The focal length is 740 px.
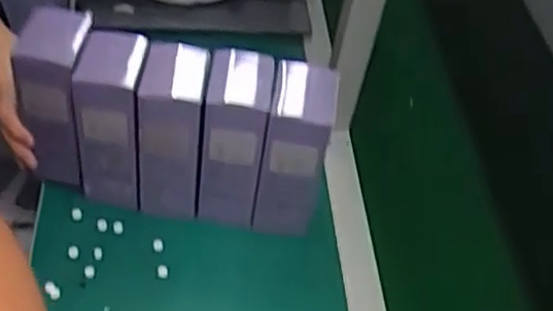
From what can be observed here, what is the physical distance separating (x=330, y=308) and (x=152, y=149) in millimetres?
250

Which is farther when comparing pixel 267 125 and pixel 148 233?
pixel 148 233

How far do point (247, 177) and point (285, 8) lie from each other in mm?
395

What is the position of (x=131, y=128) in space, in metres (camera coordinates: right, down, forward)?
(-0.149, -0.028, 0.746)

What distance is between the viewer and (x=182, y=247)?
82.1cm

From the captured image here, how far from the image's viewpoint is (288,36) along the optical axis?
3.575 feet

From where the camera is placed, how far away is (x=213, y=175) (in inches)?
31.30

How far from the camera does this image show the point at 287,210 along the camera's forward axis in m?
0.807

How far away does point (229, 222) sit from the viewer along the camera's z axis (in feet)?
2.739

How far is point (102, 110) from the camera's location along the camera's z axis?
74.2 centimetres

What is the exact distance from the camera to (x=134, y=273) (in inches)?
31.77

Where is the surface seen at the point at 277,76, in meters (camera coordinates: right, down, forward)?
(0.001, -0.085, 0.793)

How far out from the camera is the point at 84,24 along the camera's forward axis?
2.524 feet

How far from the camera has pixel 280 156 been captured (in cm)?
75.7

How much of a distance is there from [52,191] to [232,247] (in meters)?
0.219

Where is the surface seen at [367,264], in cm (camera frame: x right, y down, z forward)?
(12.2, 14.6, 100.5)

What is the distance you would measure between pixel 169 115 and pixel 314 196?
0.179 meters

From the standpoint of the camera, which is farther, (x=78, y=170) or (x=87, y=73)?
(x=78, y=170)

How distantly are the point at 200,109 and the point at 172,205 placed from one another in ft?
0.498

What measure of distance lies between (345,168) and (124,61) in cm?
35.9

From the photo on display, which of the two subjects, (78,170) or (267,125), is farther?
(78,170)
